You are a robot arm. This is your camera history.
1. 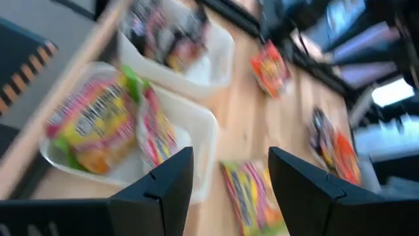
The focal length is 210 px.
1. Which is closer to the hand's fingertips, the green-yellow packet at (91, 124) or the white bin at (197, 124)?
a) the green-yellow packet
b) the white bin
a) the green-yellow packet
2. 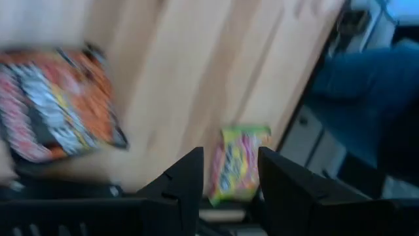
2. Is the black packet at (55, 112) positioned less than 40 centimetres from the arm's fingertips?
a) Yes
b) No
a) Yes
